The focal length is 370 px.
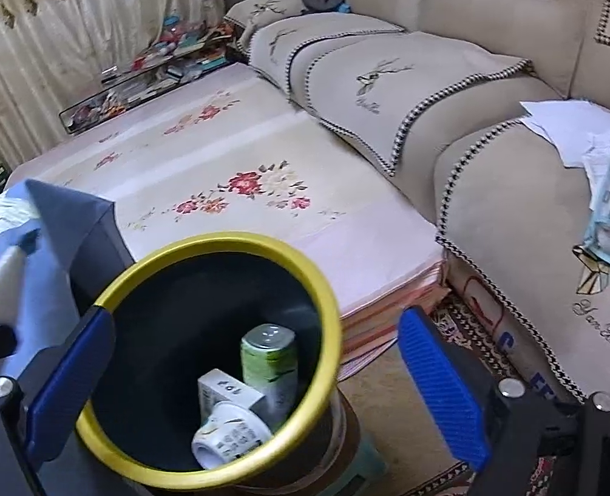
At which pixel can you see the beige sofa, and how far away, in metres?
[471,78], 0.827 metres

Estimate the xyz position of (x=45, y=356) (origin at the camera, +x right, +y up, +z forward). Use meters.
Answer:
(-0.066, -0.031, 0.077)

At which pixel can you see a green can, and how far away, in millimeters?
(272, 358), 368 millimeters

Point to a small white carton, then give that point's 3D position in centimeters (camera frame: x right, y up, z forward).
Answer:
[225, 392], at (-8.2, -15.8, 37.8)

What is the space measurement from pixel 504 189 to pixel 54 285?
699 mm

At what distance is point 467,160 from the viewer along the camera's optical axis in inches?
26.96

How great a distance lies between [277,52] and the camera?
1448 mm

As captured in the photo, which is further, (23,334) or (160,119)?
(160,119)

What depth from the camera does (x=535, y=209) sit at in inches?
21.91

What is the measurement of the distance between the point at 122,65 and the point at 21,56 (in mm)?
817

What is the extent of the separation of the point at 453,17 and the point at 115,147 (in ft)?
5.652

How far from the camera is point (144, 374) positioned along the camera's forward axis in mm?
353

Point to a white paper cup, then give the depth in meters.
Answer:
[227, 436], 0.331 meters

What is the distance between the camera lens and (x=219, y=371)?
0.406 meters

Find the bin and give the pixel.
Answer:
(150, 462)

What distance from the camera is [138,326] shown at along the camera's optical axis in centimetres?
34.5

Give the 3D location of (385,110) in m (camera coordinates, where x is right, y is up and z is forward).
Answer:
(0.211, 0.342, 0.890)

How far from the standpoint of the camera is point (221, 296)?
1.249 ft

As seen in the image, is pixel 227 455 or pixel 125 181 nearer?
pixel 227 455

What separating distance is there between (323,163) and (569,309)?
905mm

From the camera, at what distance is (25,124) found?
2.135m

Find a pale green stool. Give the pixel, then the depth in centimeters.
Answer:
[339,480], 49.5 centimeters

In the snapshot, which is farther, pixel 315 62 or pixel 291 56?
pixel 291 56
